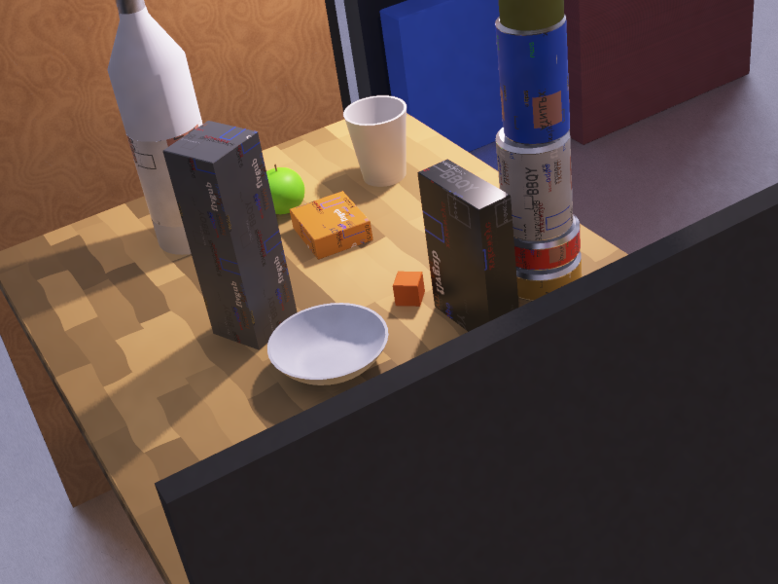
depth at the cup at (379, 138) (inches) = 54
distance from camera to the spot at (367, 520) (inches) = 28
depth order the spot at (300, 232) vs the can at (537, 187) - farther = spot at (300, 232)
